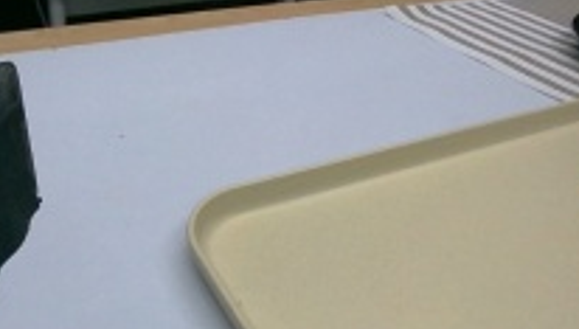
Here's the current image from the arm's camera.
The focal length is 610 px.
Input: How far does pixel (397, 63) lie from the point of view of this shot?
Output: Depth: 0.476 m.
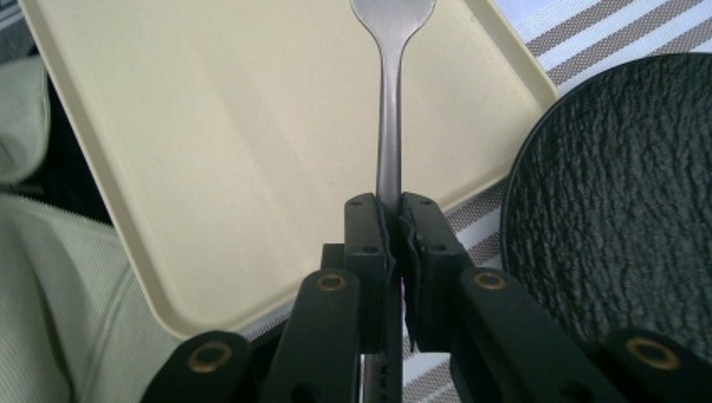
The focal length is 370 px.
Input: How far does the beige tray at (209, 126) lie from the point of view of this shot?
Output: Depth: 0.238 m.
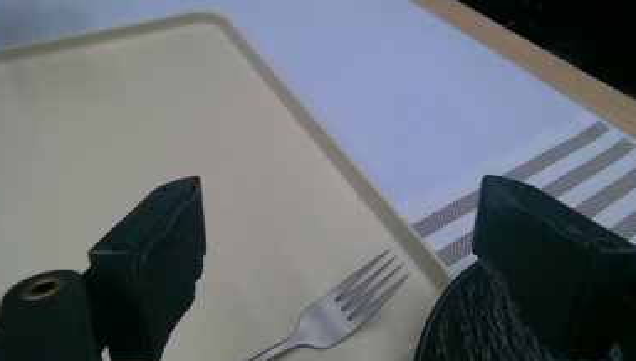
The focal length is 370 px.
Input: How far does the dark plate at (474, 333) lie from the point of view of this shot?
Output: Depth: 0.181 m.
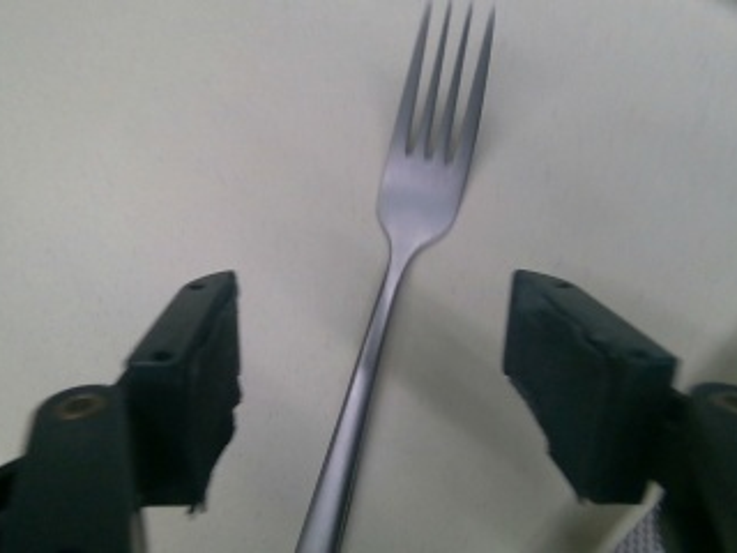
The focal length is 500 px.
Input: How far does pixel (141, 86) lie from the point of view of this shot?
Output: Depth: 0.167 m.
